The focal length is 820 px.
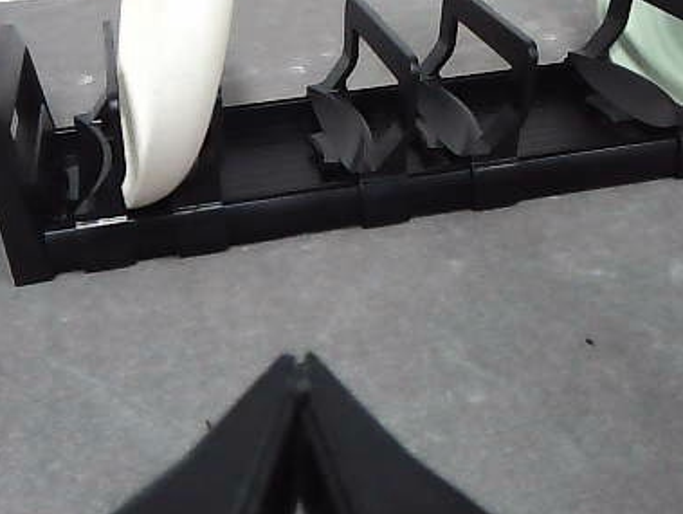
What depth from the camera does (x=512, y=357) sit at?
30.8 centimetres

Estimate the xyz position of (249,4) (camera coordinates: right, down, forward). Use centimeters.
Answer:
(-7.4, -20.3, 64.7)

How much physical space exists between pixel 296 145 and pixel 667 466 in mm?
246

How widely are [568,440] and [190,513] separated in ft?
0.70

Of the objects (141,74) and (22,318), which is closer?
(22,318)

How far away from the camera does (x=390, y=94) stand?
0.45 metres

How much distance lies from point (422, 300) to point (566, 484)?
0.320 feet

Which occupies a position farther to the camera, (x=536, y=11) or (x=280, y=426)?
(x=536, y=11)

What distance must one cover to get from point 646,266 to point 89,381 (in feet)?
0.76

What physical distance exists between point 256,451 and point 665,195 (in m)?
0.35

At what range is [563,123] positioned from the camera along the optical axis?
454 millimetres

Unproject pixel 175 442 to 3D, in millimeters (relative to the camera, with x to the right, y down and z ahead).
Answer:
(-56, 62, 275)

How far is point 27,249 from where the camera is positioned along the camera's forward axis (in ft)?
1.11

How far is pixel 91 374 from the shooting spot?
302mm

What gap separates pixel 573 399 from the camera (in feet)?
0.95

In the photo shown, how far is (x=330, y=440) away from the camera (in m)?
0.10

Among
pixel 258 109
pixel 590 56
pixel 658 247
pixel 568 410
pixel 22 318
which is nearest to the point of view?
pixel 568 410

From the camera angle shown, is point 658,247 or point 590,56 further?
point 590,56

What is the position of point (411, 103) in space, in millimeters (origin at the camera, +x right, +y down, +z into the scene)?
(31, -68, 363)

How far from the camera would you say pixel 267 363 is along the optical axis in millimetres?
306

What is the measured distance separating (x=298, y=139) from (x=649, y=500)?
0.26 metres

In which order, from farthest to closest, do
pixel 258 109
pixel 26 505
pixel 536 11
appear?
pixel 536 11, pixel 258 109, pixel 26 505

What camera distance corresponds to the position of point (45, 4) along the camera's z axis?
658 mm
